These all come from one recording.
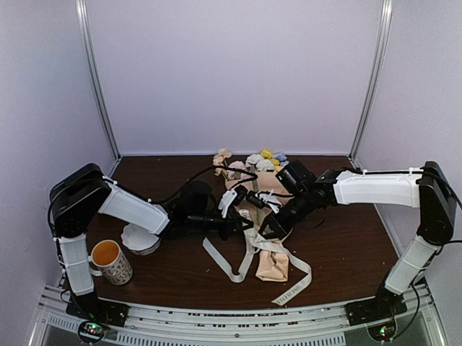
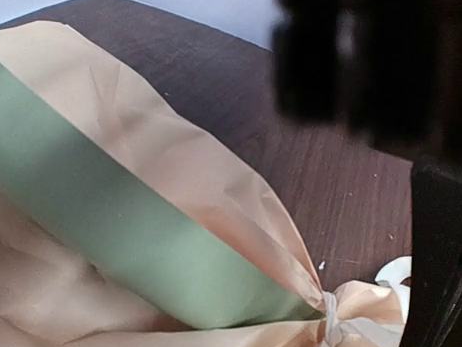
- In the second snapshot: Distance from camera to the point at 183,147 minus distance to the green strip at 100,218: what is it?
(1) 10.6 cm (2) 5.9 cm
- (1)
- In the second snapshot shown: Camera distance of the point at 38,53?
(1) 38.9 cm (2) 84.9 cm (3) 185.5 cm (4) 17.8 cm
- (4)
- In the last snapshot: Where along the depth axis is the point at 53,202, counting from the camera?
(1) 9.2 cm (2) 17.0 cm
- (1)
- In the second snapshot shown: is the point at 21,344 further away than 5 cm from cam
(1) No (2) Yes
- (2)
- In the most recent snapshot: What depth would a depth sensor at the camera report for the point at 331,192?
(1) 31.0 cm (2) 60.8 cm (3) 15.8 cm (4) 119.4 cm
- (1)
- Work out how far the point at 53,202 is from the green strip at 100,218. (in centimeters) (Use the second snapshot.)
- 1.6 cm
